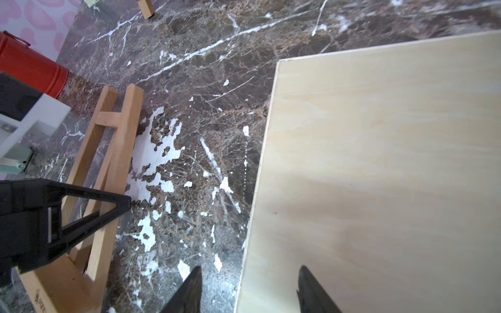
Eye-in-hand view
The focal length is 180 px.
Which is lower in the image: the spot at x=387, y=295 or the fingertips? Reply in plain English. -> The spot at x=387, y=295 is lower in the image.
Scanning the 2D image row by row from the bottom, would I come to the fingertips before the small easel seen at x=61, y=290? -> No.
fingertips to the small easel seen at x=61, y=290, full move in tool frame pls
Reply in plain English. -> To bring the fingertips to the small easel seen at x=61, y=290, the gripper must move 173 mm to the left, 86 mm down and 29 mm forward.
